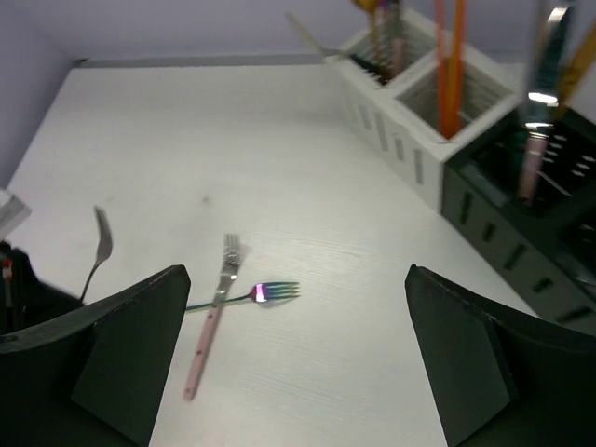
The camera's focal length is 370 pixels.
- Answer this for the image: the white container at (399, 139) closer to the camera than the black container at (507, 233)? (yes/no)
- No.
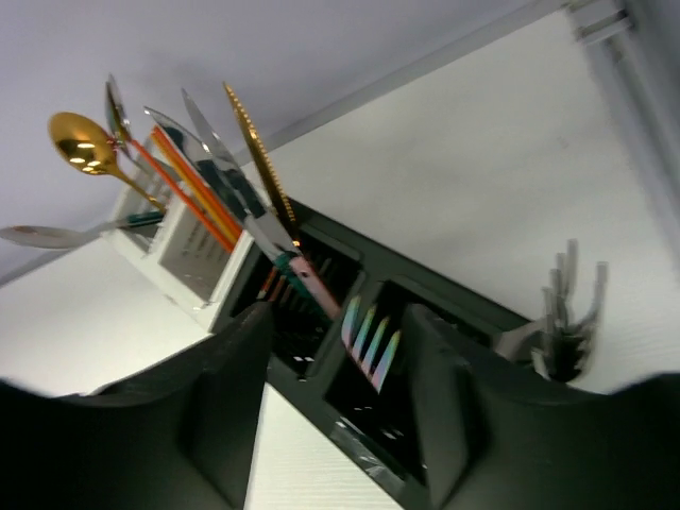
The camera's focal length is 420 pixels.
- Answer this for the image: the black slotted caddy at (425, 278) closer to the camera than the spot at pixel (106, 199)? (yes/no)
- Yes.
